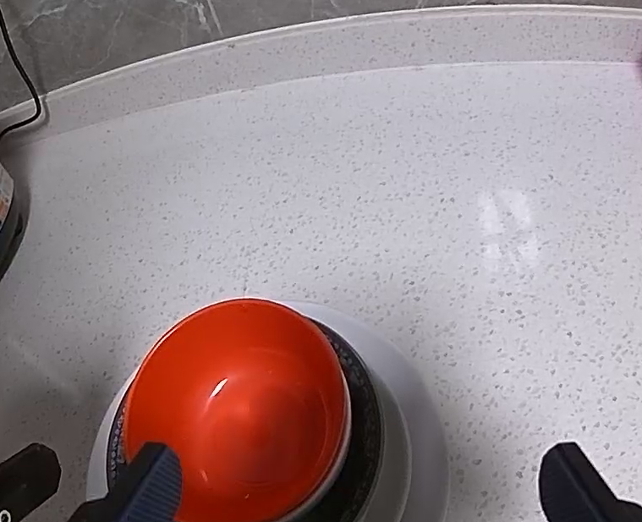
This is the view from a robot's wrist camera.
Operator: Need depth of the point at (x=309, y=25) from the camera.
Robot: 48.2 cm.
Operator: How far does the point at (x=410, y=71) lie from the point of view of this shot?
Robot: 48.6 cm.
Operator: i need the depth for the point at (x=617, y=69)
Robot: 43.0 cm.
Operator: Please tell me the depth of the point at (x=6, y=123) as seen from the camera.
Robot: 59.0 cm.
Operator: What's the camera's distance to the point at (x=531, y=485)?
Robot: 24.0 cm.
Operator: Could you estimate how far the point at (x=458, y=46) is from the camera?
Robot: 46.5 cm.
